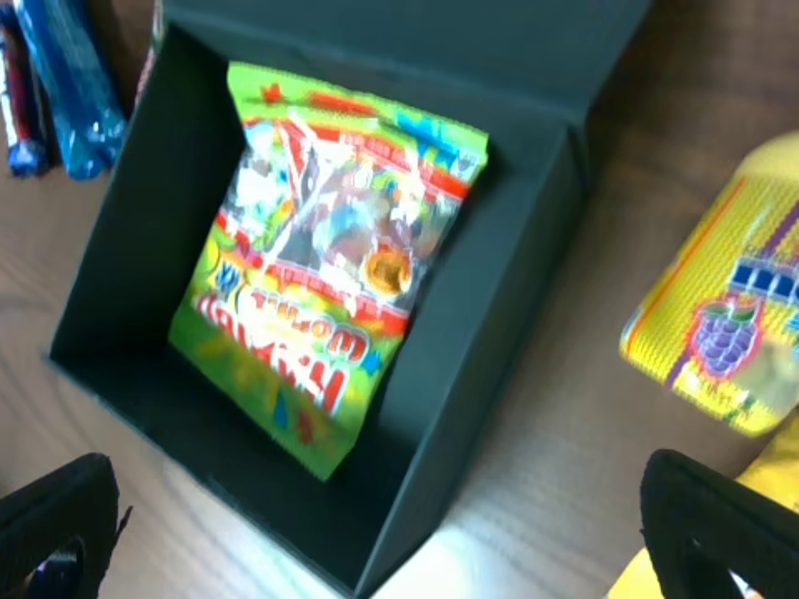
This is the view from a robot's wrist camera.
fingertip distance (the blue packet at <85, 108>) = 347 mm.
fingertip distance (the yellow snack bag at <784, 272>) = 148 mm.
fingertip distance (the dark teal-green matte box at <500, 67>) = 151 mm.
